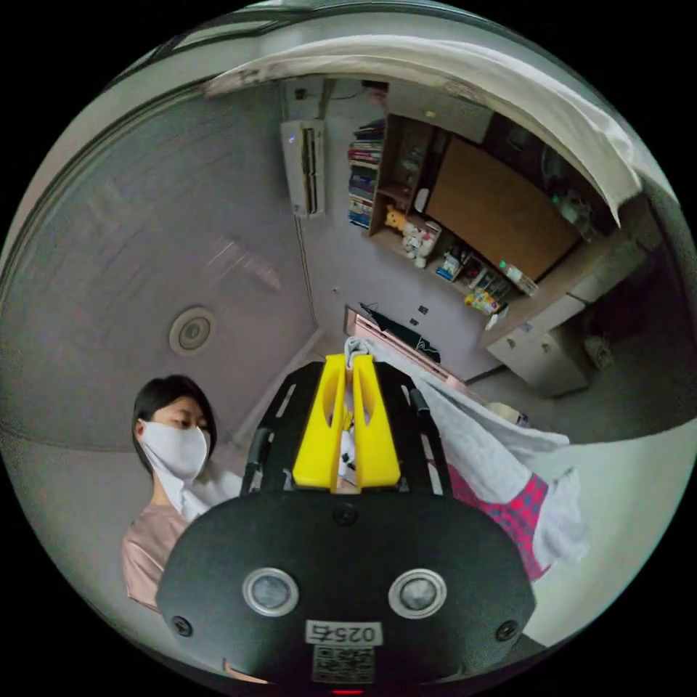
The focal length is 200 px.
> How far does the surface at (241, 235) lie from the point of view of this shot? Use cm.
138.0
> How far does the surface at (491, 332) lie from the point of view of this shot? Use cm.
107.9
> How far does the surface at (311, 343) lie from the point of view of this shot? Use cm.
389.5
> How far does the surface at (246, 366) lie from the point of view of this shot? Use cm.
252.9
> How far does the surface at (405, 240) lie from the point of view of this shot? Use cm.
123.4
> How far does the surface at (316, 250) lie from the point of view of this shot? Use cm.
200.8
